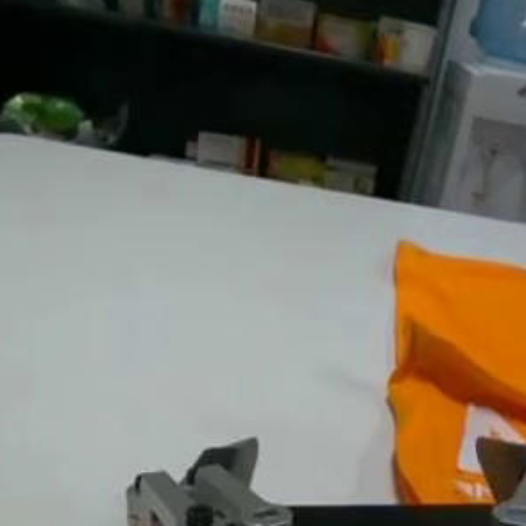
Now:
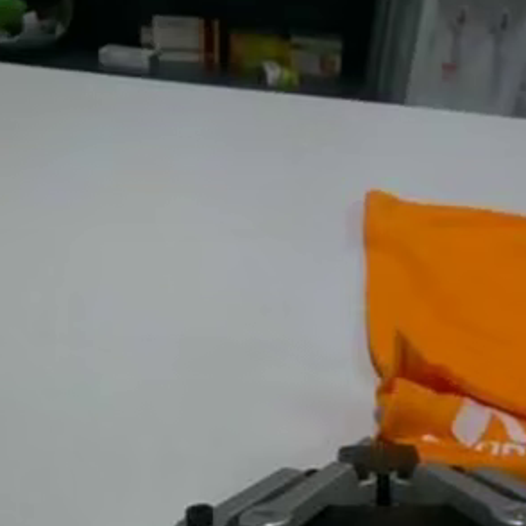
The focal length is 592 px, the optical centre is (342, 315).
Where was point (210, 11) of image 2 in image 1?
[253, 133]
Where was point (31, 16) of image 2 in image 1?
[86, 125]
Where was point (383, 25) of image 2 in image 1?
[417, 155]
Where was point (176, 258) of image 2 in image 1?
[185, 329]
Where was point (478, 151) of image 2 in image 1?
[518, 256]
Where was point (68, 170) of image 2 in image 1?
[87, 236]
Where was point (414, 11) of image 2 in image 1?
[448, 142]
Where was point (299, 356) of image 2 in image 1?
[315, 448]
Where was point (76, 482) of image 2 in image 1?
out of view
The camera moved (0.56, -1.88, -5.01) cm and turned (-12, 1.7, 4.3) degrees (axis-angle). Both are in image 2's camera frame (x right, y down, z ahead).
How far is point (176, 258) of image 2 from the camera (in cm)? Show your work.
Same point in image 1: (185, 329)
Lens distortion: small
With the camera's turn undone = (185, 329) rotated by (12, -1.7, -4.3) degrees = (160, 216)
Shift in y = 216 - 258 = -42 px
Pixels from centre = 216 - 315 = -99 px
Depth = (focal length * move down - pixels from centre * move ahead) / shift = (592 * (-1.88) - (-99) * (-5.01)) / (-42) = (-1112.96 - 495.99) / (-42) = -1608.95 / (-42) = 38.3 cm
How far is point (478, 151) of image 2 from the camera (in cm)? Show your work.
Same point in image 1: (518, 256)
Lens distortion: small
With the camera's turn undone = (518, 256) rotated by (12, -1.7, -4.3) degrees = (497, 114)
Shift in y = 114 - 151 = -37 px
Pixels from centre = 114 - 315 = -201 px
Depth = (focal length * move down - pixels from centre * move ahead) / shift = (592 * (-1.88) - (-201) * (-5.01)) / (-37) = (-1112.96 - 1007.01) / (-37) = -2119.97 / (-37) = 57.3 cm
